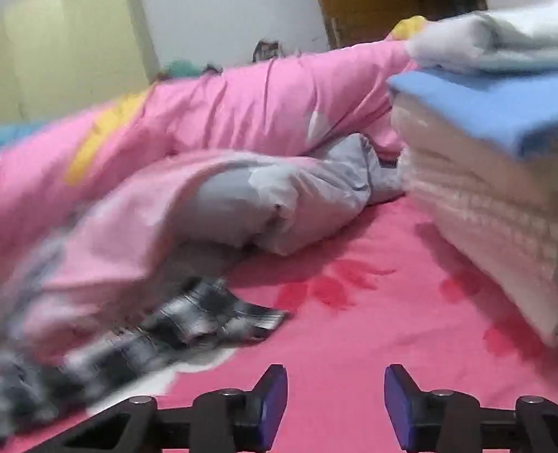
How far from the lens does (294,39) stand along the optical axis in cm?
227.9

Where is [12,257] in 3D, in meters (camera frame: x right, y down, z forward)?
(-0.368, 0.029, 0.474)

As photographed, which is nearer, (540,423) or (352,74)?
(540,423)

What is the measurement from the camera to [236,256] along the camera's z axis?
0.52 metres

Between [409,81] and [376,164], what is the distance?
0.921ft

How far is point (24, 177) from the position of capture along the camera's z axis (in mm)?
461

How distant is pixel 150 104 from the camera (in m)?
0.54

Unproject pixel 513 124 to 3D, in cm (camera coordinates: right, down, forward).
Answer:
(11.4, -5.5, 17.7)

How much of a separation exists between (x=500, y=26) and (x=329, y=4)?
203.8 centimetres

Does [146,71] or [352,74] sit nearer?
[352,74]

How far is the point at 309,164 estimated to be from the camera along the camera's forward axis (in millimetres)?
485

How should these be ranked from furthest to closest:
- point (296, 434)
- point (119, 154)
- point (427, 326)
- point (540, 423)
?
point (119, 154), point (427, 326), point (296, 434), point (540, 423)

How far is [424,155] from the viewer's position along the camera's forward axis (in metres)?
0.36

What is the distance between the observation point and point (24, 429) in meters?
0.31

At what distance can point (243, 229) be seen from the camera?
46.0 cm

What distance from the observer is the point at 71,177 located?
0.48 meters

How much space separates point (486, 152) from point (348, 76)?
38.6 centimetres

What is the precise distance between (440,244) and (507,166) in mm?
246

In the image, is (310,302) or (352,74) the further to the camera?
(352,74)

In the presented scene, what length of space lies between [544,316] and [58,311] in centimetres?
49.9

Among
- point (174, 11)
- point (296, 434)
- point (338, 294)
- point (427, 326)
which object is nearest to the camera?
point (296, 434)

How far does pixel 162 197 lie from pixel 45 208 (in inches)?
7.19

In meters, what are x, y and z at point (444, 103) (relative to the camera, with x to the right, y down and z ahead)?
(0.106, -0.085, 0.248)
